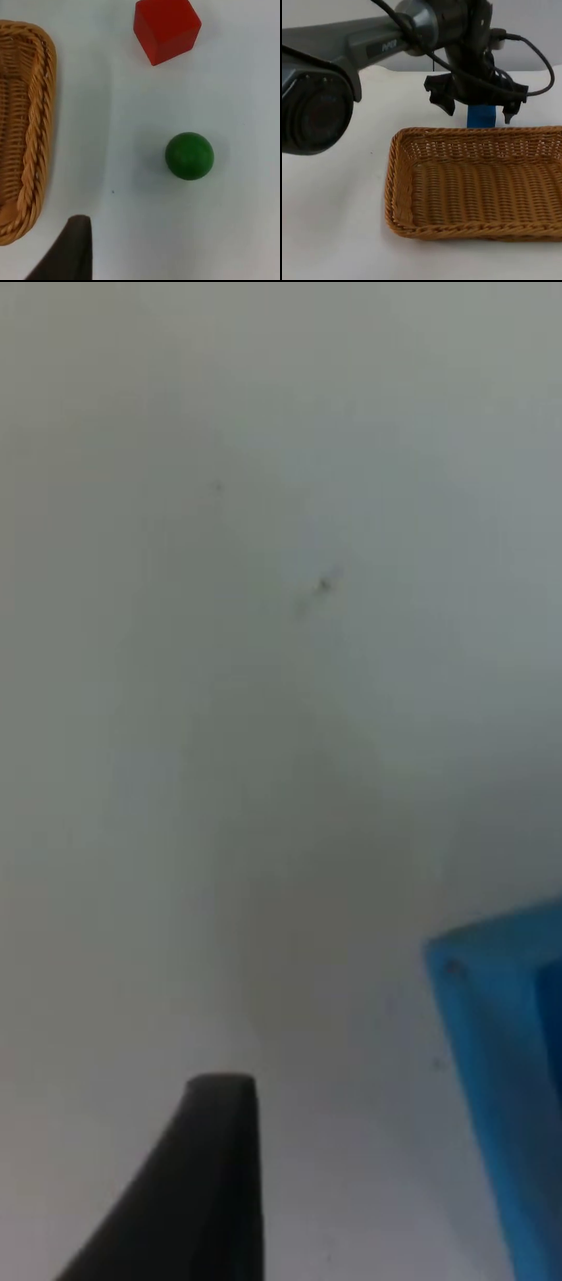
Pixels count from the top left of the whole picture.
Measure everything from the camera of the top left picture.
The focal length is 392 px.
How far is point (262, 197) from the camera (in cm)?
37.2
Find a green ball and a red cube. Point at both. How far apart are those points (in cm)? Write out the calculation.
Green ball: pixel (189, 156), depth ≈ 34.5 cm
Red cube: pixel (167, 24), depth ≈ 37.6 cm
Difference in the image plane ≈ 12.6 cm
Depth difference = 37.6 − 34.5 = 3.1 cm
Straight-line distance = √(difference in the image plane² + depth difference²) = √(12.6² + 3.1²) = 13.0 cm
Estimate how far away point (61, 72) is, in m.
0.415
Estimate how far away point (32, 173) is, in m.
0.316
